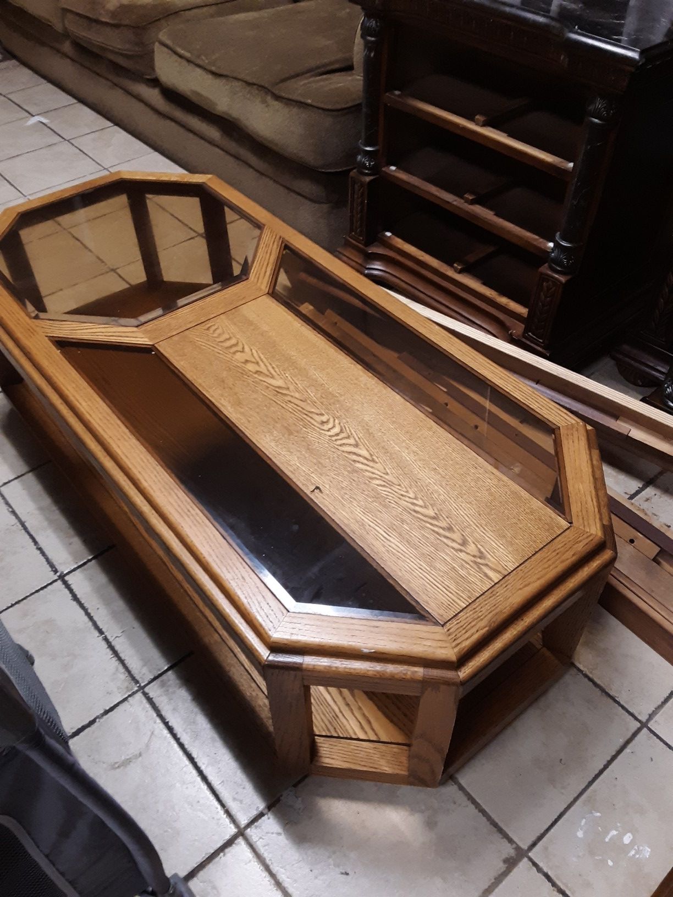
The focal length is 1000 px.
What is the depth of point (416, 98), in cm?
178.3
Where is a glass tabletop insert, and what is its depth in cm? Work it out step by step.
Pixel: (235, 485)
Endpoints: (63, 343), (418, 614)
Size in the image = √((418 − 63)² + (614 − 343)²) = 447 px
Actual size ≈ 56.0 cm
Distance from the camera = focal length × actual size / size in the image = 1000 × 56.0 / 447 = 125.3 cm
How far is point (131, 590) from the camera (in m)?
1.532
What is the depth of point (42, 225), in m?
1.732
